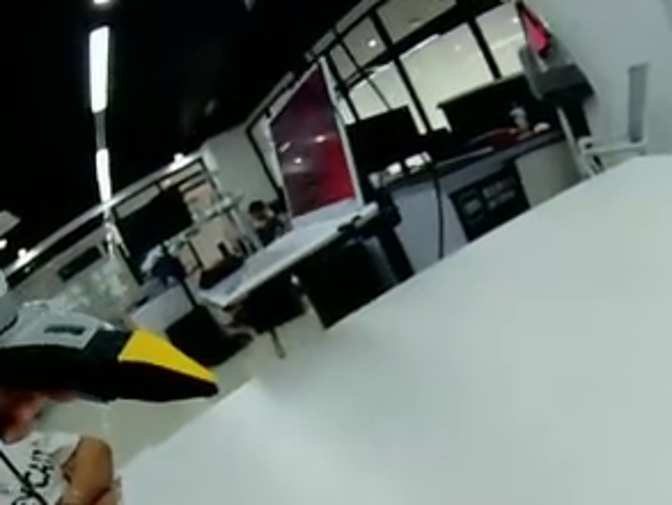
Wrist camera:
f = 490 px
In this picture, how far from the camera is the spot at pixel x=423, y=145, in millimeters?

The depth is 2497 mm.

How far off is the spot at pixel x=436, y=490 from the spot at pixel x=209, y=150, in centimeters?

Straight line: 499.9 cm.

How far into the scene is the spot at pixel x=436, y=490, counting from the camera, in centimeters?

I'd say 25.5 cm.

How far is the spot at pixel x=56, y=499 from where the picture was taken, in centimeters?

67.3 cm, roughly.

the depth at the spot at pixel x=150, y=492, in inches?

16.6 in.

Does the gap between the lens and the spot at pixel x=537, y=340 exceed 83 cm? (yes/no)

No

